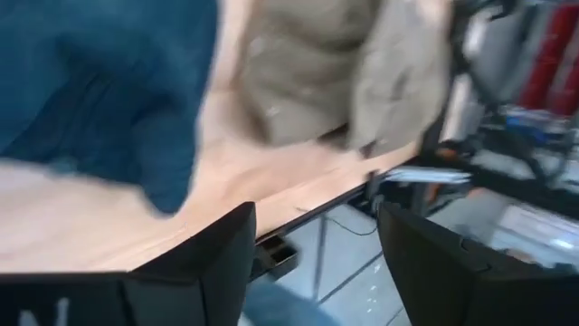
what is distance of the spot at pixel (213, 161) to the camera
Roughly 302 millimetres.
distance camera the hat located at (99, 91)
The hat located at (99, 91) sits about 188 millimetres away.
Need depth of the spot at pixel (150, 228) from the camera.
282 millimetres, roughly.
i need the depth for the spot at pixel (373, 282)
I'd say 3130 millimetres.
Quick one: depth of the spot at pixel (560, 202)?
It's about 480 millimetres away.
